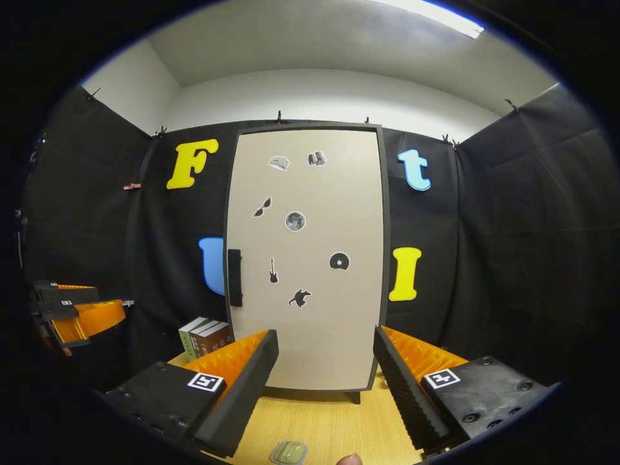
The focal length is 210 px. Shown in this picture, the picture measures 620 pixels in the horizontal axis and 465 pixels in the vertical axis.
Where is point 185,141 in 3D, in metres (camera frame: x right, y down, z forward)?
(-0.670, -0.554, 0.860)

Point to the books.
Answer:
[205,336]

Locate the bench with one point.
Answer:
[326,420]

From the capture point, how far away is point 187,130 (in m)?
0.872

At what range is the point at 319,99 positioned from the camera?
3.324ft

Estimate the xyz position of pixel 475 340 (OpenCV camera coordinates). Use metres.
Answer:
(0.688, 0.513, 0.540)

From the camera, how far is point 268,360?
121 mm

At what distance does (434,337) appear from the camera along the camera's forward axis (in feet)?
2.627

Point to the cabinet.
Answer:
(307,258)

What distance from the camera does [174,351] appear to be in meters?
0.703

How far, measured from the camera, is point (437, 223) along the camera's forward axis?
0.830m

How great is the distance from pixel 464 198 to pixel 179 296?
1.434 meters

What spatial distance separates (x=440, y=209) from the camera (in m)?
0.830

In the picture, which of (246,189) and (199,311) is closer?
(246,189)

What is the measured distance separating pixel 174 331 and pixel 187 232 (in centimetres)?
61.4

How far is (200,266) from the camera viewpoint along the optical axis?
32.67 inches

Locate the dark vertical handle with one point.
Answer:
(234, 278)

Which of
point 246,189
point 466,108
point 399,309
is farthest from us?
point 466,108

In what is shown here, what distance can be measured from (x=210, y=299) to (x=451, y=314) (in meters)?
1.144

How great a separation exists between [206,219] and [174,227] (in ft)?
0.589
